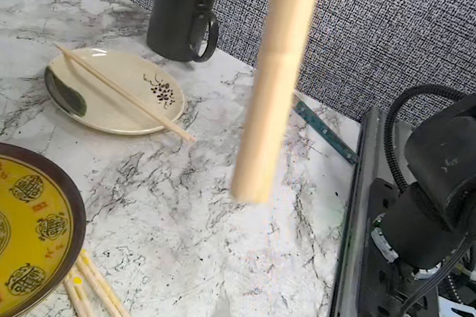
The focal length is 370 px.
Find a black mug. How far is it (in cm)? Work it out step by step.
Pixel: (179, 13)
Opposite edges: (152, 8), (217, 20)
Size in the image = sqrt((217 - 152)^2 + (20 - 8)^2) = 66 px
Real size: about 8.8 cm
Depth = focal length * real size / size in the image = 370 * 8.8 / 66 = 49.3 cm
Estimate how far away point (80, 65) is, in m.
0.41
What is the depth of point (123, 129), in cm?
37.3
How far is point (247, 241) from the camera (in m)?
0.33
